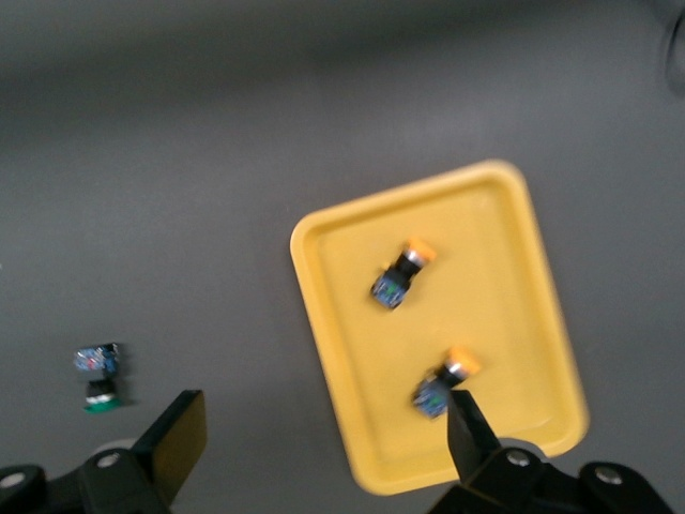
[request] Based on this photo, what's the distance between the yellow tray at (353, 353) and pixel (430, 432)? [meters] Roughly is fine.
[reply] approx. 0.13 meters
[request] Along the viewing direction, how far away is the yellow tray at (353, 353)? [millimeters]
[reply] approx. 495 millimeters
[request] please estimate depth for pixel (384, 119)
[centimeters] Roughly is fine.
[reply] approx. 48 centimeters
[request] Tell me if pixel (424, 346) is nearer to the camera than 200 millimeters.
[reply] no
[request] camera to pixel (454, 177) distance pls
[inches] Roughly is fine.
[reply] approx. 18 inches
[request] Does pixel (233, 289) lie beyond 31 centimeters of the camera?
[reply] yes
